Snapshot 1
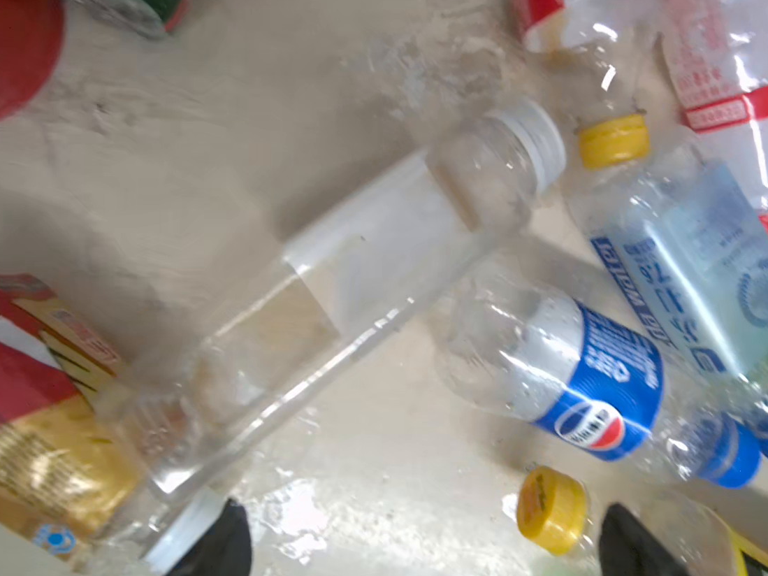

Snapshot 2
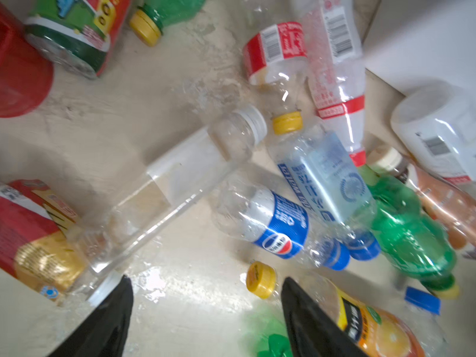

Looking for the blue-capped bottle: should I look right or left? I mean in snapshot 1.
right

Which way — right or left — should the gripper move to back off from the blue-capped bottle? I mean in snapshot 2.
left

